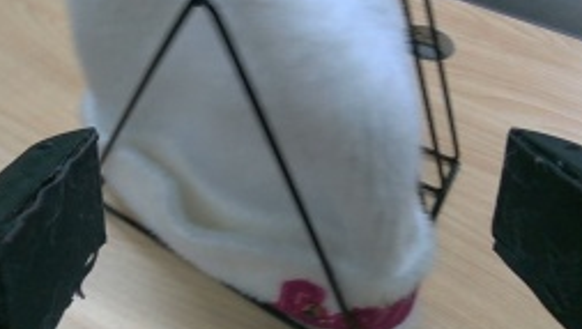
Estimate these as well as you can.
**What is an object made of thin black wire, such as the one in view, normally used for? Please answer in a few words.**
Holding or storing items.

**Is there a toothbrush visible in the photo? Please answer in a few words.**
No, there is not.

**Give an estimate of the distance between the spot at (277, 88) and the spot at (88, 245). In millimeters, please.**
77 millimetres

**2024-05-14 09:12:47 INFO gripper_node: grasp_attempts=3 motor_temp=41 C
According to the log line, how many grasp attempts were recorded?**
The log line records 3 grasp attempts.

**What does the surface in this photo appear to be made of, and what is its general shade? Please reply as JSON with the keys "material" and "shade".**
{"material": "wood or wood-effect", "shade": "light"}

